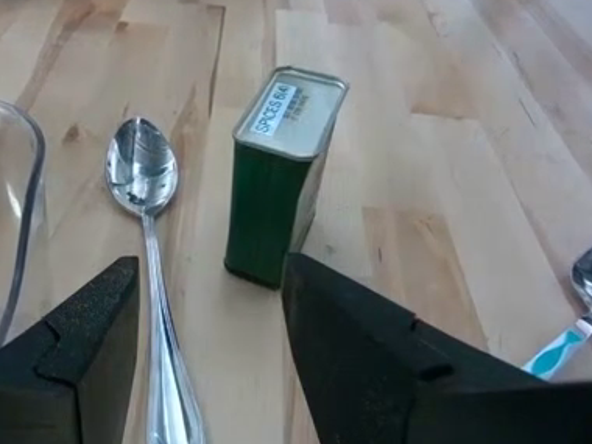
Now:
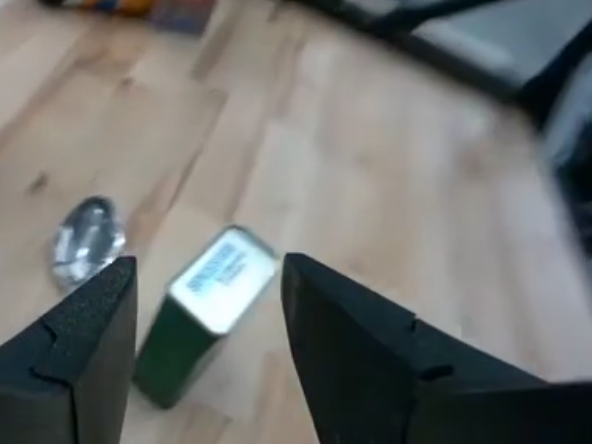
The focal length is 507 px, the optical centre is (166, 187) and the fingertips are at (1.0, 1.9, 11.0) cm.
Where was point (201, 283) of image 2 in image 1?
[269, 123]
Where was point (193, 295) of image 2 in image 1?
[265, 135]
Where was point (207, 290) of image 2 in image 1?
[278, 127]
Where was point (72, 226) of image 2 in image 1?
[117, 145]
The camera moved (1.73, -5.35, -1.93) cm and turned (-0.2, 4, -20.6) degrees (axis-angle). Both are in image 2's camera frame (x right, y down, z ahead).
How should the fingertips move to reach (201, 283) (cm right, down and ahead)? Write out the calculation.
In image 1: (269, 123)
Lens distortion: small
Corrected for the turn = (269, 123) rotated by (0.2, -4, 20.6) degrees = (249, 156)
Parallax in y = 156 - 283 = -127 px
Pixels from centre = 156 - 187 = -31 px
Depth = (focal length · move down - pixels from centre · move ahead) / parallax = (507 · (-5.35) - (-31) · (-1.93)) / (-127) = (-2712.45 - 59.83) / (-127) = -2772.28 / (-127) = 21.8 cm
Right of the camera = (x - centre x) · depth / focal length = (201 - 166) · 21.8 / 507 = 1.5 cm
Down from the camera = (y - centre y) · depth / focal length = (283 - 187) · 21.8 / 507 = 4.1 cm
From the fingertips = (right, down, depth) - fingertips = (1.5, 4.1, 21.8) - (1.0, 1.9, 11.0) = (0.5, 2.2, 10.8) cm
Between the fingers? no
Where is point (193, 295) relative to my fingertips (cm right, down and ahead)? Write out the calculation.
In image 1: (265, 135)
Lens distortion: small
Corrected for the turn = (265, 135) rotated by (0.2, -4, 20.6) degrees = (242, 165)
Parallax in y = 165 - 295 = -130 px
Pixels from centre = 165 - 187 = -22 px
Depth = (focal length · move down - pixels from centre · move ahead) / parallax = (507 · (-5.35) - (-22) · (-1.93)) / (-130) = (-2712.45 - 42.46) / (-130) = -2754.91 / (-130) = 21.2 cm
Right of the camera = (x - centre x) · depth / focal length = (193 - 166) · 21.2 / 507 = 1.1 cm
Down from the camera = (y - centre y) · depth / focal length = (295 - 187) · 21.2 / 507 = 4.5 cm
From the fingertips = (right, down, depth) - fingertips = (1.1, 4.5, 21.2) - (1.0, 1.9, 11.0) = (0.1, 2.6, 10.2) cm
Between the fingers? no
